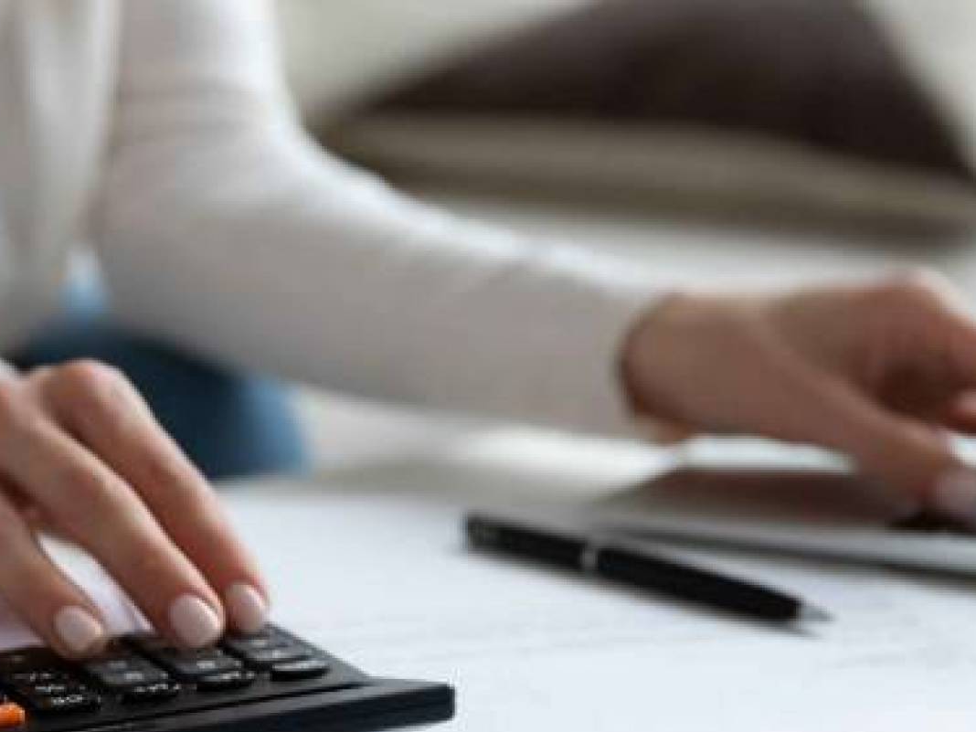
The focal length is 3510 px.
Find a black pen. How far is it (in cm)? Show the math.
Location: (633, 567)
Opposite edges: (464, 525), (830, 617)
Size in pixels = √((830 − 464)² + (617 − 525)²) = 377 px
Physical size ≈ 11.8 cm
Distance = focal length × physical size / size in pixels = 3510 × 11.8 / 377 = 109.9 cm
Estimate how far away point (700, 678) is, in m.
0.997
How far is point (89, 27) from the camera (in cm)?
135.4
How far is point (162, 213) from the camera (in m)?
1.365
